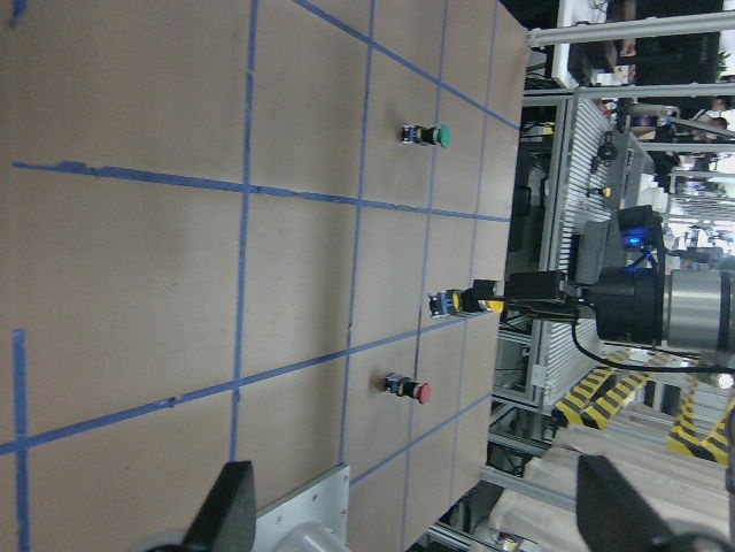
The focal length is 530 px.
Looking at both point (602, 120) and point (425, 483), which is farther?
point (602, 120)

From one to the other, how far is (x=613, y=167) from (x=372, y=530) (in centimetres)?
193.9

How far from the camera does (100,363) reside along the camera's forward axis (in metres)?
0.512

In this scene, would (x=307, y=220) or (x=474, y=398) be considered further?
(x=474, y=398)

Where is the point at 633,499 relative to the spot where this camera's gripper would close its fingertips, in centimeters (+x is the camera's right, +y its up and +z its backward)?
(4.6, 0.8, 4.1)

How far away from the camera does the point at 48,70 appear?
43.7 cm

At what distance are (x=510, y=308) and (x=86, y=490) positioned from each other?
0.465 m

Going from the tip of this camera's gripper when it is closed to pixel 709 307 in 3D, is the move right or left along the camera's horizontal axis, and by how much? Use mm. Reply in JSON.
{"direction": "right", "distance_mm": 296}

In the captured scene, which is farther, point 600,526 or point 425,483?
point 425,483

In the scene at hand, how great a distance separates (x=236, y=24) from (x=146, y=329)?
345 mm

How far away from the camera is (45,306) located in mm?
462

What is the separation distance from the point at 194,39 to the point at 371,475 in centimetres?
77.2

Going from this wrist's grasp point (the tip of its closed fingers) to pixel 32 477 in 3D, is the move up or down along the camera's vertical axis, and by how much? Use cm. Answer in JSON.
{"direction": "down", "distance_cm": 12.0}

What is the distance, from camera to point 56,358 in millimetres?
476

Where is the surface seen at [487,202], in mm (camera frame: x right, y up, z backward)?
(278, 179, -1272)

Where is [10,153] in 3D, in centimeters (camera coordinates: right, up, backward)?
(-28.6, 9.9, -42.2)

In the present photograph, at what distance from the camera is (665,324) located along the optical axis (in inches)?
19.79

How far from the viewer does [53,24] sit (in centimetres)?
43.4

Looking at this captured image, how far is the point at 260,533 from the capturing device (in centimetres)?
72.9

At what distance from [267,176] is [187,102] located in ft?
0.448

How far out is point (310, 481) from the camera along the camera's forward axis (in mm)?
825

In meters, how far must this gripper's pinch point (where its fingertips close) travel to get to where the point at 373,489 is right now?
0.906

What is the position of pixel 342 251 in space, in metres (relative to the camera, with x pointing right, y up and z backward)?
(-0.043, 0.041, -0.814)

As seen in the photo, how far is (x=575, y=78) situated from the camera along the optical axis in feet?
6.494

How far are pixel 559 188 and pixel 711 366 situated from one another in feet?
4.963

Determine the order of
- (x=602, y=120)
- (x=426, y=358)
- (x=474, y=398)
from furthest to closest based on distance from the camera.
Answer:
(x=602, y=120)
(x=474, y=398)
(x=426, y=358)

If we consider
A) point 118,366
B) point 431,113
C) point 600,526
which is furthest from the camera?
point 431,113
